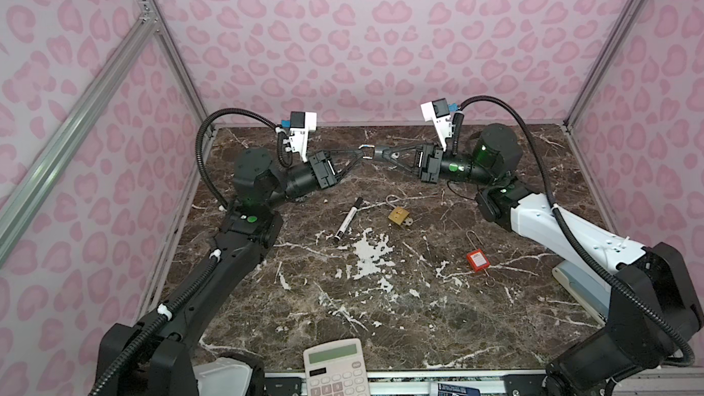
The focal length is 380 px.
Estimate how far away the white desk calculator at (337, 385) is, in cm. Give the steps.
Physical size: about 11.8 cm
Endpoints: (307, 390), (367, 380)
Apparent size = sqrt((367 - 307)^2 + (390 - 380)^2) = 61 px
Depth = focal length * physical size / apparent size = 380 * 11.8 / 61 = 73.5 cm
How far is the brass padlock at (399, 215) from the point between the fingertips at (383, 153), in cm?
34.5
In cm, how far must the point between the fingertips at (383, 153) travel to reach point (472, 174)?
16.2
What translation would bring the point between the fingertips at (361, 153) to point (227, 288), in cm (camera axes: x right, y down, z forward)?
-18.0, 18.6, -18.0
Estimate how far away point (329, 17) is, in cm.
98.9
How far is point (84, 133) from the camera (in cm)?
70.1
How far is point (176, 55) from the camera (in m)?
1.041
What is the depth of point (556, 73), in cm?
113.0
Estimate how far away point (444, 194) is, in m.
1.061
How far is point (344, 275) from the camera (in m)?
0.911
